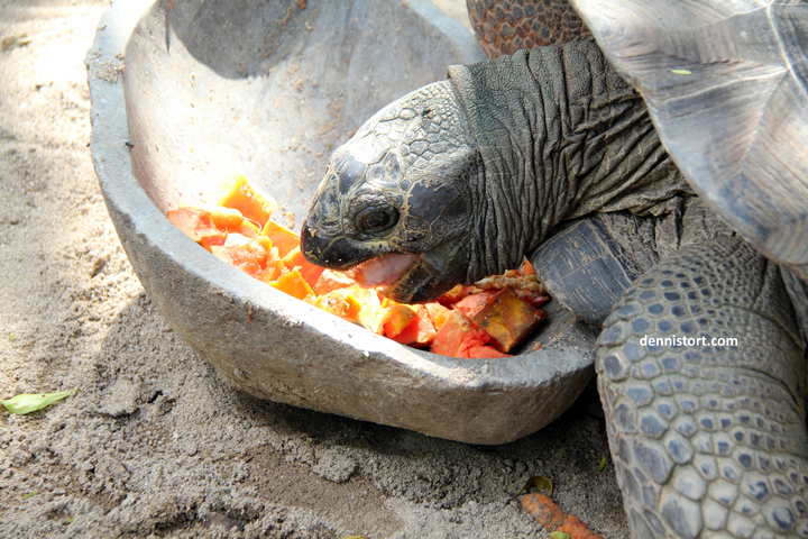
Where along the depth axis is the orange fruit chunk located at (x=247, y=200), counting from the camera (cm)? Round it.
The distance between the lens and the orange fruit chunk located at (x=247, y=200) is 64 cm.
What's the z-distance of the fruit pile from the camera (cm)? Round it.
The distance from the camera to the fruit pile is 57 cm.
